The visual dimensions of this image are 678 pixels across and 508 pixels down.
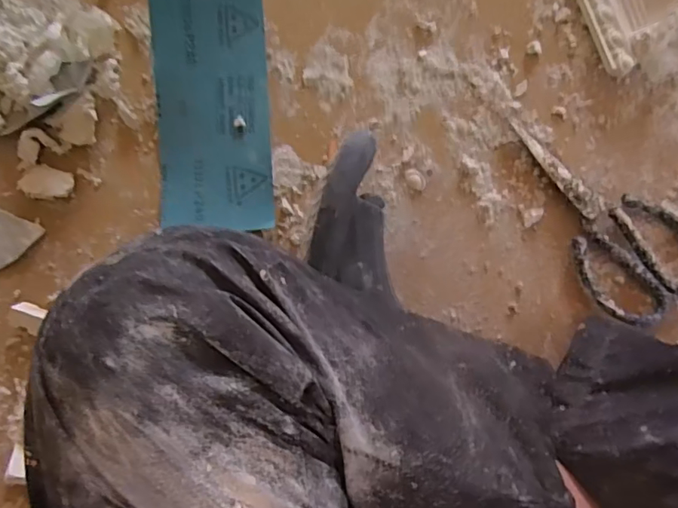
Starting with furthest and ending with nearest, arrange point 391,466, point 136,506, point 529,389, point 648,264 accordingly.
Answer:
point 648,264 → point 529,389 → point 391,466 → point 136,506

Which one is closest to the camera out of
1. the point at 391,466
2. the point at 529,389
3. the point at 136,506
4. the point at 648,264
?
the point at 136,506

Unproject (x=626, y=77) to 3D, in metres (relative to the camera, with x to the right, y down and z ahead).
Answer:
(0.256, -0.157, 0.502)

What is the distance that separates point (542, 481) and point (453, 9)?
0.403 m

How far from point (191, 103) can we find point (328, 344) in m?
0.321

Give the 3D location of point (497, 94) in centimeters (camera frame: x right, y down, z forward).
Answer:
(14.1, -14.2, 49.5)

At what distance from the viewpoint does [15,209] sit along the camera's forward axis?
0.476m

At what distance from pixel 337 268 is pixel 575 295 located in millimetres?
237

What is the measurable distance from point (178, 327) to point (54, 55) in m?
0.372

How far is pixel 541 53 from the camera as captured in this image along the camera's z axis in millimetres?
502

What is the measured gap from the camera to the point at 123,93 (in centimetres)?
48.9

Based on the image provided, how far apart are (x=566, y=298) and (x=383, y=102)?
0.238 m

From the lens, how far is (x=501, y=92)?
0.495m

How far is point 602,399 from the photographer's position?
389 millimetres

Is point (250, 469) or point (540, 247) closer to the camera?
point (250, 469)

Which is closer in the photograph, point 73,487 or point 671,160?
point 73,487

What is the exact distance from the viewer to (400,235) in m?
0.480

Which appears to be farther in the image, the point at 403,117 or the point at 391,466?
the point at 403,117

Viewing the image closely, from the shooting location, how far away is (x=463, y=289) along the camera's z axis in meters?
0.478

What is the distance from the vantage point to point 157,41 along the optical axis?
48.0cm

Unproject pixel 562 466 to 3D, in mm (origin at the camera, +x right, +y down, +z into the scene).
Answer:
(156, 148, 377)

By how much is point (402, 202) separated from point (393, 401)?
0.829 feet

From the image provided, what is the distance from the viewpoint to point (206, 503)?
0.706ft
